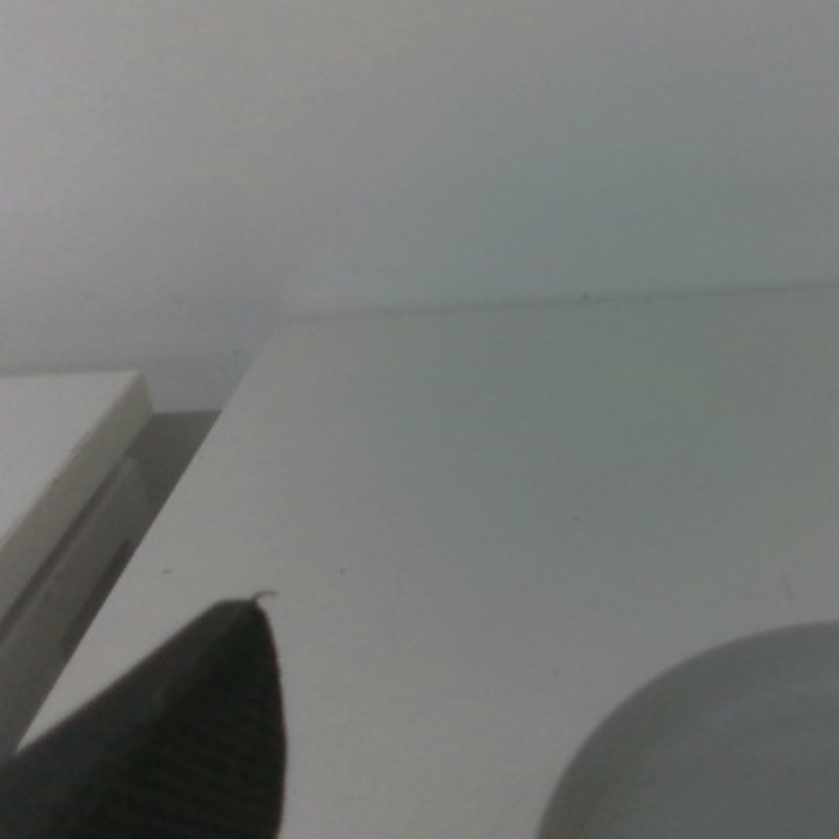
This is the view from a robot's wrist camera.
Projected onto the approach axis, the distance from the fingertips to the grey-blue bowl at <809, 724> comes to 19 cm.
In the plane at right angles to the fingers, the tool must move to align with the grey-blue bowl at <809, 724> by 6 cm to the right and 15 cm down.
